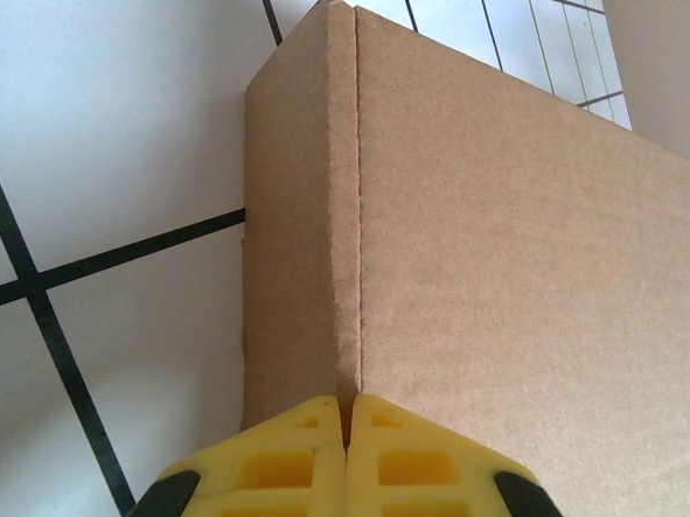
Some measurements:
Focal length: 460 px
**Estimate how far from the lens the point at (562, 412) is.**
approx. 13.6 cm

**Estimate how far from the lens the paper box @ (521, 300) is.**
approx. 12.9 cm

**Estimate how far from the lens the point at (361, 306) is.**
approx. 9.6 cm

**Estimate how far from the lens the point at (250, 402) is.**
approx. 12.7 cm

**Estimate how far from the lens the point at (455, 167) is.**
approx. 11.8 cm

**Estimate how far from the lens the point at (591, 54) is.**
approx. 49.6 cm

